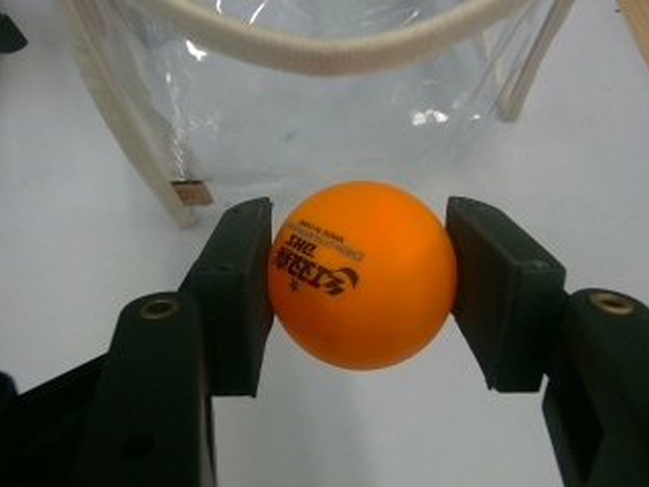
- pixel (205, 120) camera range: 31 cm
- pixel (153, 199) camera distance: 30 cm
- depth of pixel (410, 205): 10 cm
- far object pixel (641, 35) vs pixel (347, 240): Pixel (641, 35)
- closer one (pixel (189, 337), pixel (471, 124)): Pixel (189, 337)
